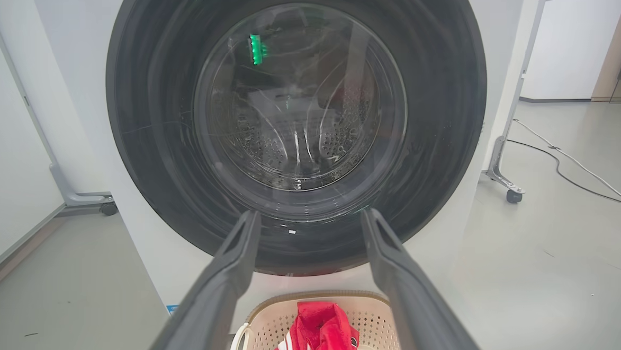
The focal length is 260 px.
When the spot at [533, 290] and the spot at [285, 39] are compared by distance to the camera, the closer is the spot at [285, 39].
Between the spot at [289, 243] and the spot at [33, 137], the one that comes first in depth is the spot at [289, 243].
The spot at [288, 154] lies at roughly 394 mm from the camera.
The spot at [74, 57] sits 274 mm from the camera.
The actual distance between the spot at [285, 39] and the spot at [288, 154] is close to 160 mm.
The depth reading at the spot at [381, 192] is 371 mm.
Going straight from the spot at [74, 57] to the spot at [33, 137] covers 778 mm.
